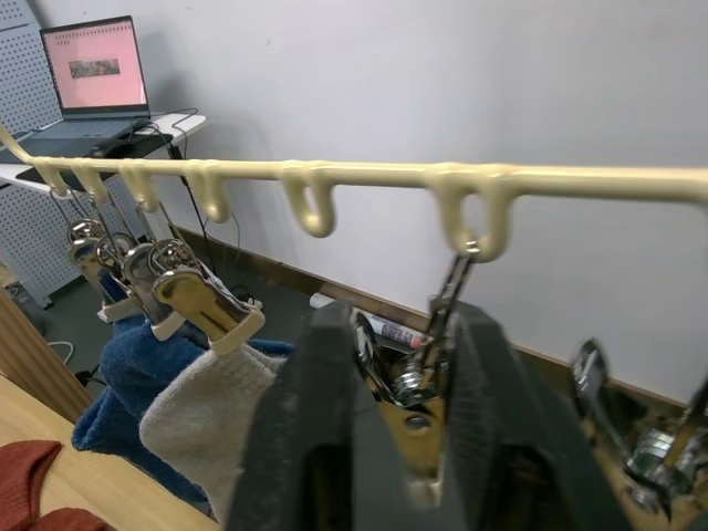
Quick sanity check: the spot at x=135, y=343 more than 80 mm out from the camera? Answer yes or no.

Yes.

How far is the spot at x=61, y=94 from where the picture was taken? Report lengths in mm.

~1231 mm.

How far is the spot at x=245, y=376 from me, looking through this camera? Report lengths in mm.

~172 mm.

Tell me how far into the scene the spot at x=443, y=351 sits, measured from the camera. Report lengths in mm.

~87 mm.

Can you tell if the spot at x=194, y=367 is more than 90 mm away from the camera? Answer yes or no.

Yes.

